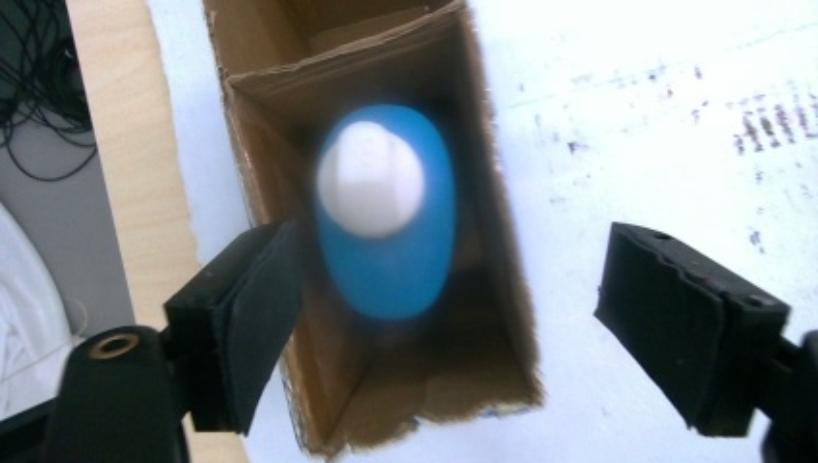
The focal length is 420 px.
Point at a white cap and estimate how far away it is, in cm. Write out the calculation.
Position in the image: (371, 168)
Endpoints: (326, 153), (416, 212)
Size in the image = √((416 − 326)² + (212 − 153)²) = 108 px
Physical size ≈ 3.2 cm
Distance = focal length × physical size / size in the image = 420 × 3.2 / 108 = 12.4 cm
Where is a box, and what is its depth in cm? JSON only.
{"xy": [319, 58], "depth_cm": 16.1}
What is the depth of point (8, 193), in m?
1.115
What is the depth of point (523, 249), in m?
0.312
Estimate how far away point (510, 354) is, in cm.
20.6
